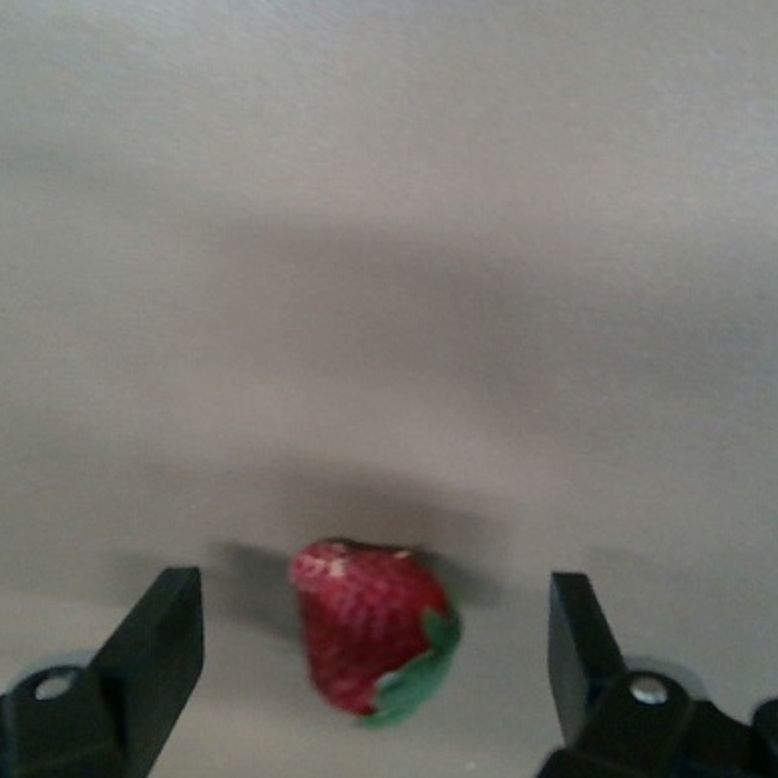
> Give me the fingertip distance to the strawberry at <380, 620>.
14 mm
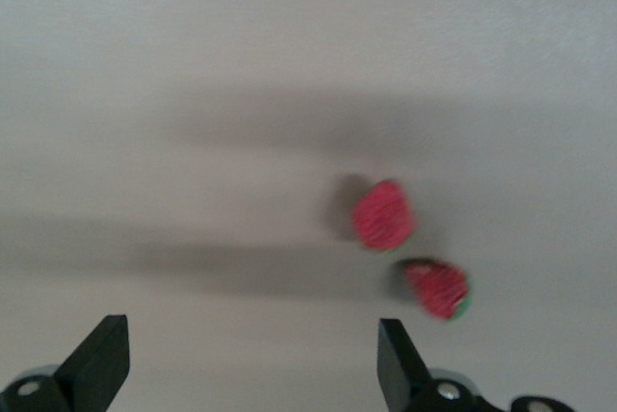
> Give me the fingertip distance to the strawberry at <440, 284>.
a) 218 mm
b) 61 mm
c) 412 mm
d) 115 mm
d) 115 mm
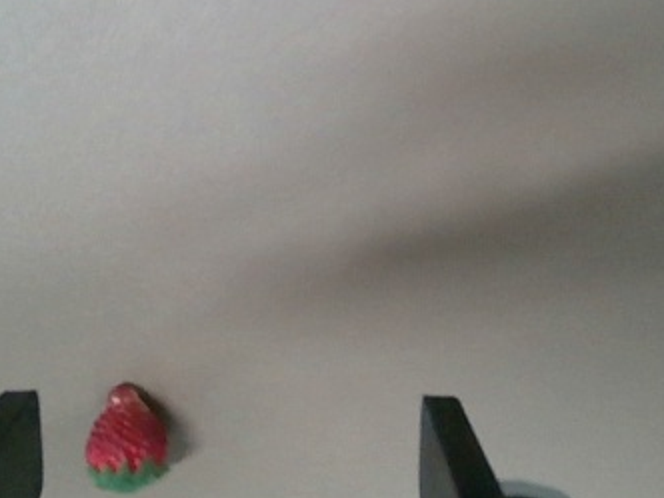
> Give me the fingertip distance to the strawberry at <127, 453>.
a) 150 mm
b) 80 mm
a) 150 mm
